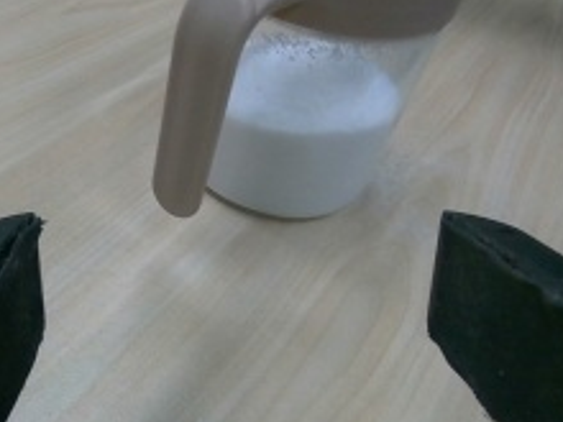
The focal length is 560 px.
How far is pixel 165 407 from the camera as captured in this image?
0.150m

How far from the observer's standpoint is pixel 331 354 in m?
0.176

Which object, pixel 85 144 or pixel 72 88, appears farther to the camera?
pixel 72 88

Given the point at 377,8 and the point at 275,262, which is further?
the point at 275,262

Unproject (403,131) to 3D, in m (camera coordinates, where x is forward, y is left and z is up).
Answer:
(0.264, -0.054, 0.036)

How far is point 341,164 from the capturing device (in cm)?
19.5

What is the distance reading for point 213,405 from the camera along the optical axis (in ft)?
0.506

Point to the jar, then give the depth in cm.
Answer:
[318,88], 16.7 cm

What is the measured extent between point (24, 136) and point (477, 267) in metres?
0.176

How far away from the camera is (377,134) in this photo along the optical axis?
7.69 inches

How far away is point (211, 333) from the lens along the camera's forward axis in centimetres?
16.9

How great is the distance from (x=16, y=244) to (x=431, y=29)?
0.125m

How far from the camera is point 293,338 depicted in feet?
0.576

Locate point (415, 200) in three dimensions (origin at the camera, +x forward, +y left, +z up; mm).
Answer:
(234, -53, 4)

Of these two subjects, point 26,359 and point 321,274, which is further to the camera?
point 321,274

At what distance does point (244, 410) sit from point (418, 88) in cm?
19.8

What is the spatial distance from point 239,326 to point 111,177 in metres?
0.075

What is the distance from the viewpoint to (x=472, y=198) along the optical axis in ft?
0.796
